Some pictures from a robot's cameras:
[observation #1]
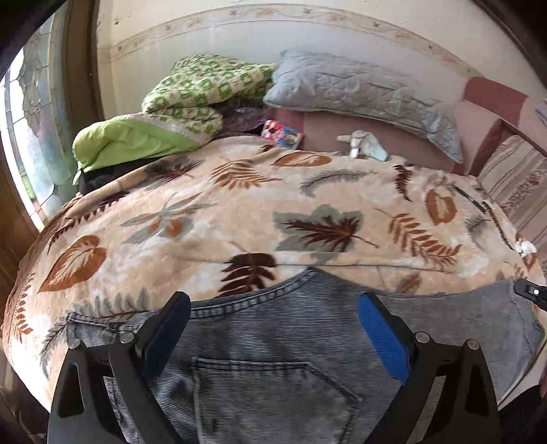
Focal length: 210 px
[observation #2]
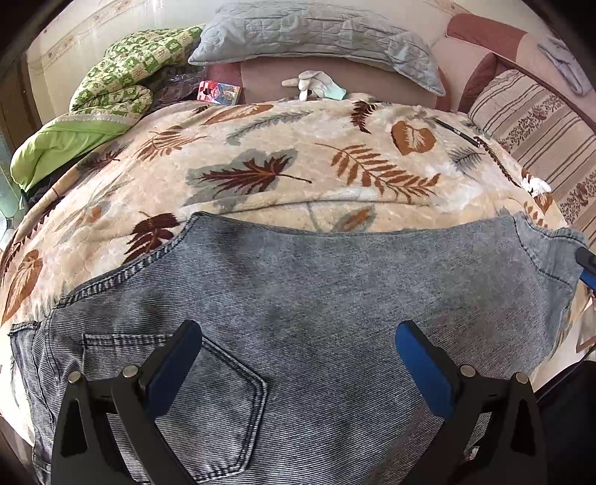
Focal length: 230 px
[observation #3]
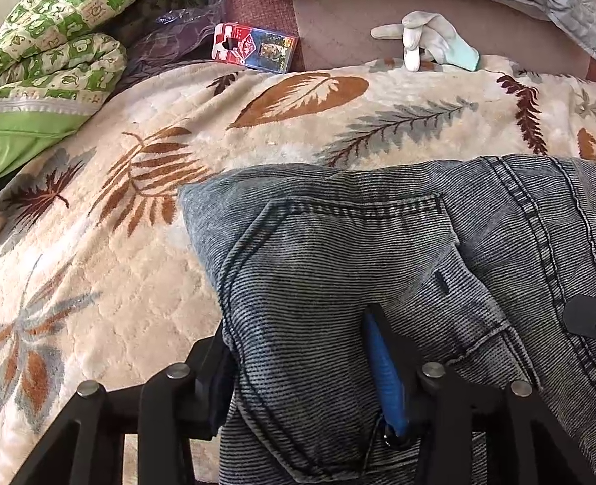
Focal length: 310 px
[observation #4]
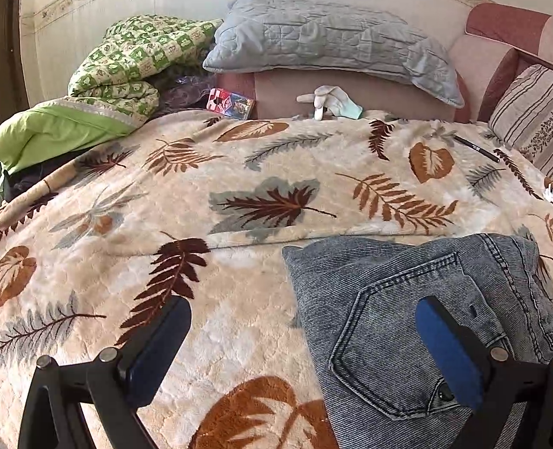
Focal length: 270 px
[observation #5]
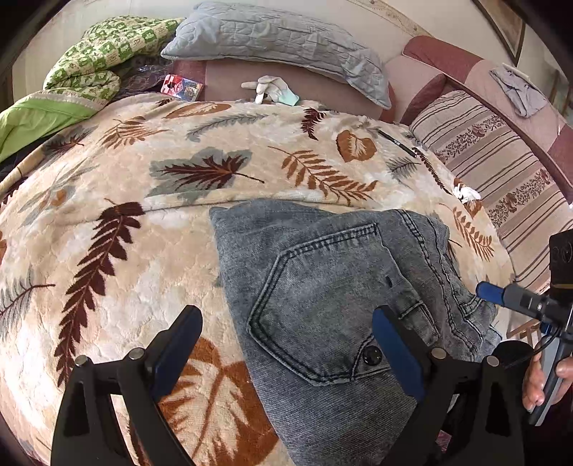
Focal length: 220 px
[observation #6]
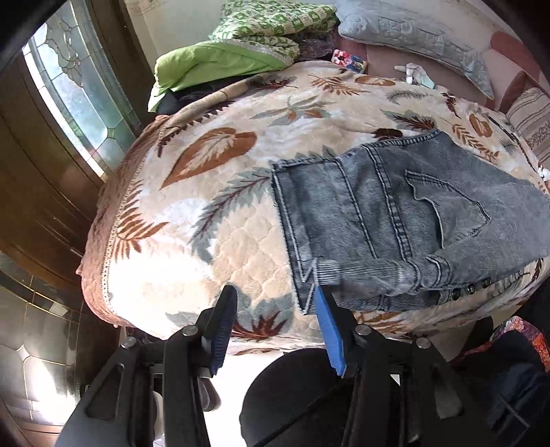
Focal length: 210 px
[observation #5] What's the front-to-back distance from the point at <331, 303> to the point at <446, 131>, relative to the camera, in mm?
377 mm.

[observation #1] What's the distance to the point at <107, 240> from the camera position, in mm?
269 mm.

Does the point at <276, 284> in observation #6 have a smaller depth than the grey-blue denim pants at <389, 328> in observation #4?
No.

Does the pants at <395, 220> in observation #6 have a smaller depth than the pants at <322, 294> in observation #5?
No.

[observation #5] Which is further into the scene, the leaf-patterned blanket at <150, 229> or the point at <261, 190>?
The point at <261, 190>.

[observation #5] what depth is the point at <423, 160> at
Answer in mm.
526 mm.

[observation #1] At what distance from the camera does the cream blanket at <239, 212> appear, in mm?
331 mm.

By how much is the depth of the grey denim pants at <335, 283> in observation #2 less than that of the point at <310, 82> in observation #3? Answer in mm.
179 mm.

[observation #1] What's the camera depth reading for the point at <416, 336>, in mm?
64 mm.

